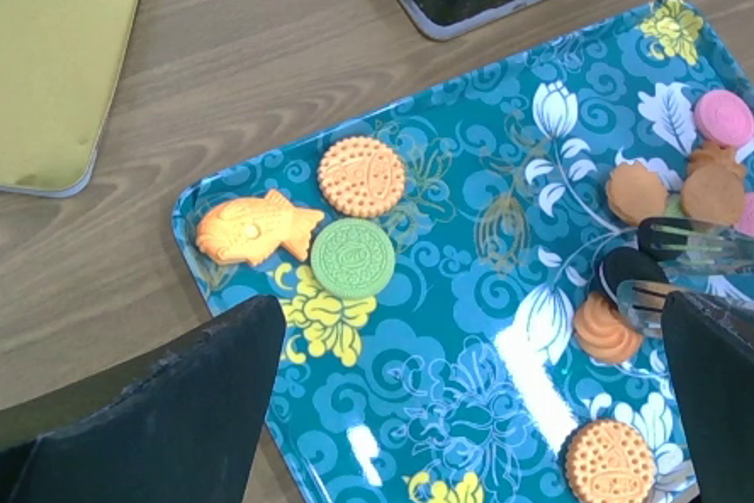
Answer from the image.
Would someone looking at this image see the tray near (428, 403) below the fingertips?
Yes
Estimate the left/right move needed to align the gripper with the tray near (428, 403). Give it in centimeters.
2.3cm left
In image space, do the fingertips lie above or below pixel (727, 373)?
Above
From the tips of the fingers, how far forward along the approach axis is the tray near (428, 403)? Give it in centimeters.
About 6.7cm
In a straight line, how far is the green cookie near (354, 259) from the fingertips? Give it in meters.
About 0.207m
